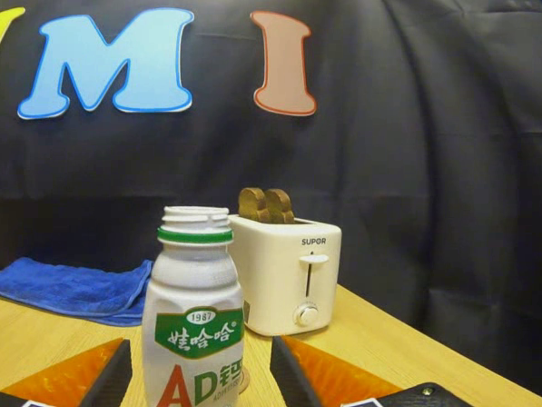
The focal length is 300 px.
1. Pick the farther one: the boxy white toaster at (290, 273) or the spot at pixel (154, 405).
the boxy white toaster at (290, 273)
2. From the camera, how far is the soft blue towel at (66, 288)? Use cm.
34.0 cm
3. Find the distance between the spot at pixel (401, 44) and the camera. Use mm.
606 mm
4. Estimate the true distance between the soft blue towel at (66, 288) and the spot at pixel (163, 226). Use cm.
36.2 cm
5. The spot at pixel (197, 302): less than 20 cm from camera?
yes
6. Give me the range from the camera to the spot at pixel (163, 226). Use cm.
12.3 cm
